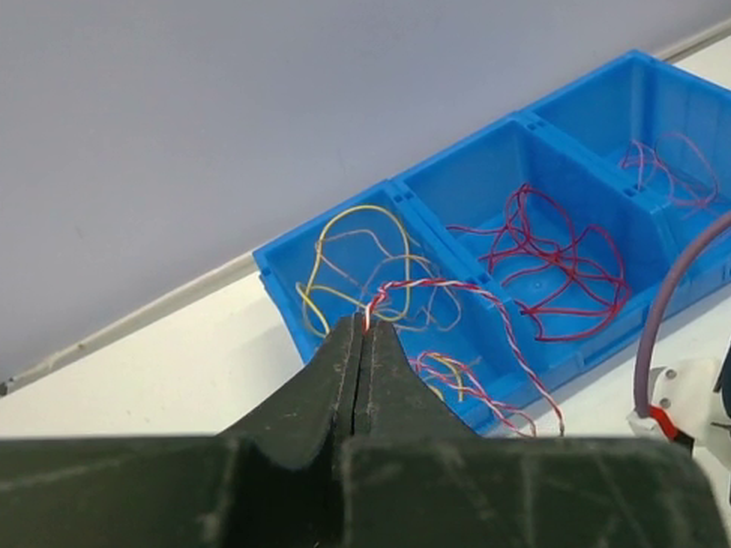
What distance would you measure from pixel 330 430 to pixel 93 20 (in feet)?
1.890

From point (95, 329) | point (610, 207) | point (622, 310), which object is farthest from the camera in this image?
point (95, 329)

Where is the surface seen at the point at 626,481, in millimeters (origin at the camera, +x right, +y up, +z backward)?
(15, -12, -32)

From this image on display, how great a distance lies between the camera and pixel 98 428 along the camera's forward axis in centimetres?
62.6

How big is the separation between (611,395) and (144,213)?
20.61 inches

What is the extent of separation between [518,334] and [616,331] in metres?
0.092

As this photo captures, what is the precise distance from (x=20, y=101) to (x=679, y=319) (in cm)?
63.7

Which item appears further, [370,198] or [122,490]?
[370,198]

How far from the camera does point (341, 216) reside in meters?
0.566

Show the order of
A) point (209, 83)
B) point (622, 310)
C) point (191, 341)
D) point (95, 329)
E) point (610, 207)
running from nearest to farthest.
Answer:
point (622, 310), point (610, 207), point (209, 83), point (191, 341), point (95, 329)

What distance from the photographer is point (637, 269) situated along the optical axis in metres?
0.505

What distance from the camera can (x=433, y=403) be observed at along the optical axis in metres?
0.091

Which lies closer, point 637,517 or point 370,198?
point 637,517

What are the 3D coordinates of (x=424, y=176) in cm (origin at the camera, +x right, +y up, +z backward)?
(5.9, 9.7, -58.1)

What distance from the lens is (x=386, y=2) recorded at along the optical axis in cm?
61.9

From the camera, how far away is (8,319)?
2.289 ft

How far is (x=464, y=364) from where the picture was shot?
533mm

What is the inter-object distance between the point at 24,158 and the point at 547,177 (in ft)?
1.712

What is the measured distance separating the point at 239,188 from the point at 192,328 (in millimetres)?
171

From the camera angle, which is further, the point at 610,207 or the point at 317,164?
the point at 317,164

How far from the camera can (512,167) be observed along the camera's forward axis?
61.7 cm

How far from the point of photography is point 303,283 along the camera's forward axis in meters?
0.583

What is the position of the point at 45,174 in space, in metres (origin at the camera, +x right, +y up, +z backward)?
(-0.327, 0.101, -0.609)
